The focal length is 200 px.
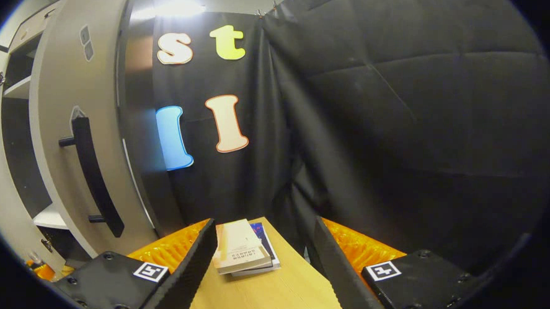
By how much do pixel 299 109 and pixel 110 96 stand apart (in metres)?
0.79

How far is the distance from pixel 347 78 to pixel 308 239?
99.3cm

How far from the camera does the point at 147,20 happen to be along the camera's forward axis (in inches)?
14.43

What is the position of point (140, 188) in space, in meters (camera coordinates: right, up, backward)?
(-0.274, -0.087, -0.331)

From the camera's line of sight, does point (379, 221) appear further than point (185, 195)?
No

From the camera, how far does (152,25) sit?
444 millimetres

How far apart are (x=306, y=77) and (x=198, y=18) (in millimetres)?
764

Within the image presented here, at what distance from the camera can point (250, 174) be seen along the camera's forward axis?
103.3cm

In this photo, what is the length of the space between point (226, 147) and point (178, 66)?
532 millimetres

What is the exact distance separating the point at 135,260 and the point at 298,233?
3.932 feet

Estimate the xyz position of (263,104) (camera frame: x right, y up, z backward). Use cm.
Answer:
(-5.9, 30.3, -102.4)

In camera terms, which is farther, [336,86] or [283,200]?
[283,200]

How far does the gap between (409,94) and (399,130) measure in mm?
131

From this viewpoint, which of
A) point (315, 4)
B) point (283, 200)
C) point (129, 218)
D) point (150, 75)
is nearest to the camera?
point (129, 218)

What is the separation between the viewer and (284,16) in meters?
0.81

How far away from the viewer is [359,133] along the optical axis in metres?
0.65

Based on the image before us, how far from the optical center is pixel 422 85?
1.342 ft

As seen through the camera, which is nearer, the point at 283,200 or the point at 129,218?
the point at 129,218

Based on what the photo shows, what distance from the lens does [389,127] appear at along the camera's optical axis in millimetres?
541

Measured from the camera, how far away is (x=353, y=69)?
586 mm

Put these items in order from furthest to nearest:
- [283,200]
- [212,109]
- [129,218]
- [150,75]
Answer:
[283,200] → [212,109] → [150,75] → [129,218]

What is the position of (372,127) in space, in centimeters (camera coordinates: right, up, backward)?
(32.8, 9.4, -59.3)

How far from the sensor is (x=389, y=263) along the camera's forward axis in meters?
0.07
